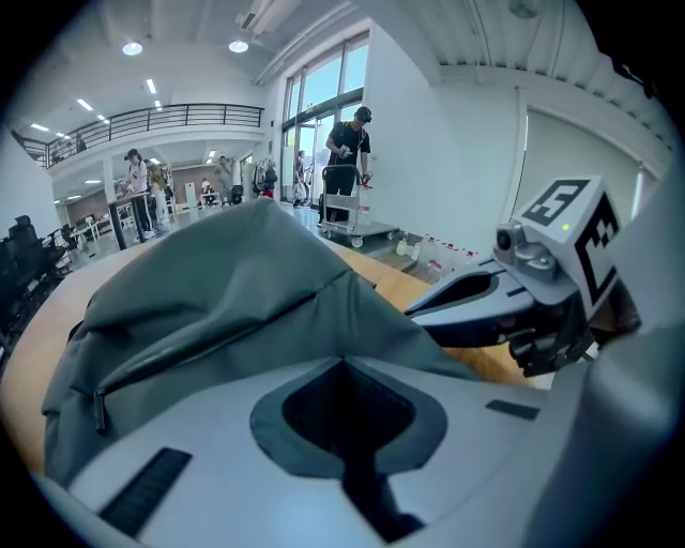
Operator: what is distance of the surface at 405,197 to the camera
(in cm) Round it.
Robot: 221 cm
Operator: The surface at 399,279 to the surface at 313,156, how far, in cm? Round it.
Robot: 456 cm
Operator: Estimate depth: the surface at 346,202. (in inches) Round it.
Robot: 66 in
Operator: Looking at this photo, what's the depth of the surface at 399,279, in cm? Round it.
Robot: 32 cm
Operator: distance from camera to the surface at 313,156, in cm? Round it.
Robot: 357 cm
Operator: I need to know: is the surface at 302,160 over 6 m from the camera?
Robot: No
